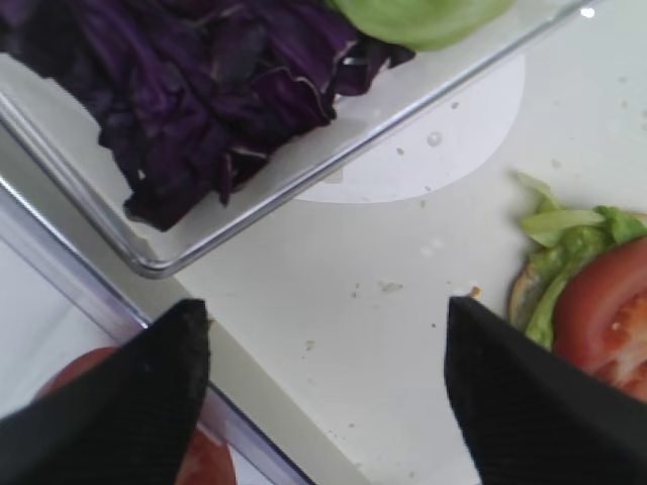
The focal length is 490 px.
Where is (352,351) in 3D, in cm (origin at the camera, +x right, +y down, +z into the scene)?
(1.2, 6.0, 22.3)

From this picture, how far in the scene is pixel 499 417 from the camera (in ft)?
0.294

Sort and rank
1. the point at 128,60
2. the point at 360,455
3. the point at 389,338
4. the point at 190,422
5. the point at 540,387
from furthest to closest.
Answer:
the point at 360,455 > the point at 389,338 > the point at 128,60 > the point at 190,422 > the point at 540,387

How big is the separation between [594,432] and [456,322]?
4.8 centimetres

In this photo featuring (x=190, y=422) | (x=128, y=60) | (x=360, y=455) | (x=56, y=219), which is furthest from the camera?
(x=360, y=455)

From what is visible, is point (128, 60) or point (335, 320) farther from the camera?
point (335, 320)

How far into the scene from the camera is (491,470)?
0.094 metres

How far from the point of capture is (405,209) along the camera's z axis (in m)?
0.203

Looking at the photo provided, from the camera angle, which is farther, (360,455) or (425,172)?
(360,455)

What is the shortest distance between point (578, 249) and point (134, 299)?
0.554 ft

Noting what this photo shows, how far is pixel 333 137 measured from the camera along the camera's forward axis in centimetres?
15.6

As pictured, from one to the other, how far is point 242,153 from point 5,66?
0.272 ft

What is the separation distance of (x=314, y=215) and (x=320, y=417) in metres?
0.101

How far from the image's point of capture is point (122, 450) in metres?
0.074

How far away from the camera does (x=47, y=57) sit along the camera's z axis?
0.450ft

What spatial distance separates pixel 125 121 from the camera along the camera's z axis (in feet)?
0.503

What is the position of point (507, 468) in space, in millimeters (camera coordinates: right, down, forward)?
(32, 43, 86)

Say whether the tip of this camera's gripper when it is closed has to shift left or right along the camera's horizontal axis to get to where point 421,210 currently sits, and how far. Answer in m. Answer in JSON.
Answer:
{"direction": "right", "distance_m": 0.039}

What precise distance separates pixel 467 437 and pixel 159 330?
0.225 ft

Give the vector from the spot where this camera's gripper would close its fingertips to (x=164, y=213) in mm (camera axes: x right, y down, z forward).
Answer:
(-54, -30, 42)

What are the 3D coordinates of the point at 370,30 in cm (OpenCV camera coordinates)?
(1.5, -6.0, 15.9)

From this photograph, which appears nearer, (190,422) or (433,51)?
(190,422)

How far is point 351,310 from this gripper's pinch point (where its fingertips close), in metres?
0.096

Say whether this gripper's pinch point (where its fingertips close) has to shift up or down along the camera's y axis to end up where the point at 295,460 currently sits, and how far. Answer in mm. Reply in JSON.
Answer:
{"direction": "down", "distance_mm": 75}

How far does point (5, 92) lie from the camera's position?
16.5cm

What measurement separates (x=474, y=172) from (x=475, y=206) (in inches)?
0.59

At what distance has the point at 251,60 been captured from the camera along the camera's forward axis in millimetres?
158
